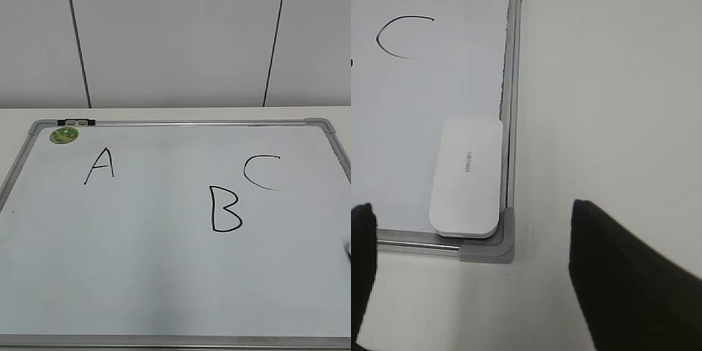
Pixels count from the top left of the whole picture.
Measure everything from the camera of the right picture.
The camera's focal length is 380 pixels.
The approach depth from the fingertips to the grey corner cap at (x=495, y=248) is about 16.0 centimetres.
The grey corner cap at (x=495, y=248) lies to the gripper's right.
